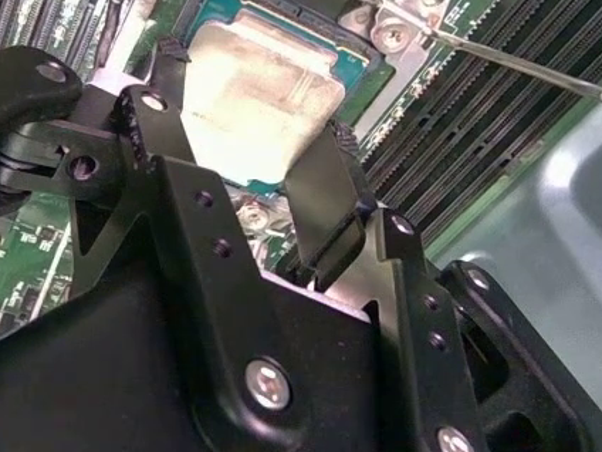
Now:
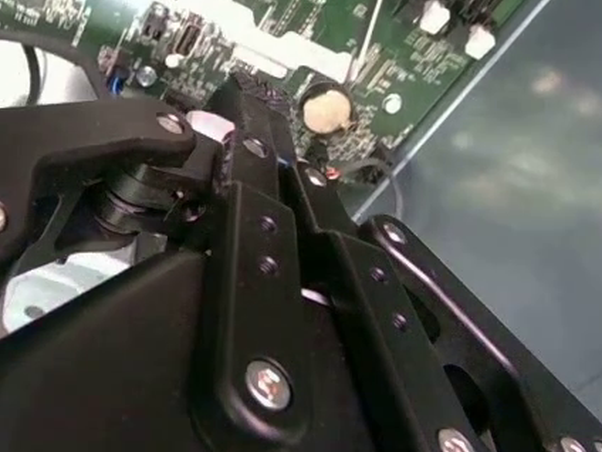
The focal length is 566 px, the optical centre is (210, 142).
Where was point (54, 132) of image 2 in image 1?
on the gripper
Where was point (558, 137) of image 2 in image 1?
hidden
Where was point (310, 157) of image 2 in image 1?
hidden
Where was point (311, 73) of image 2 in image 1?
hidden
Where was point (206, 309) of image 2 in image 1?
on the gripper
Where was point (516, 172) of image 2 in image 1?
hidden
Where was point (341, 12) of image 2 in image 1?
hidden
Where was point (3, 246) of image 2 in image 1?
on the gripper
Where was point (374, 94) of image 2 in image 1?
hidden
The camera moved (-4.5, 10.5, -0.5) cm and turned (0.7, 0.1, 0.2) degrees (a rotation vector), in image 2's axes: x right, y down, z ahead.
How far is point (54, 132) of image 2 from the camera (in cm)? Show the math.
In image 1: it moves with the camera, so can't triangulate
Depth by eye ≈ 9.1 cm
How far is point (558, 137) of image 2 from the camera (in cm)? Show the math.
In image 1: hidden, so can't triangulate
Depth by eye ≈ 21.0 cm
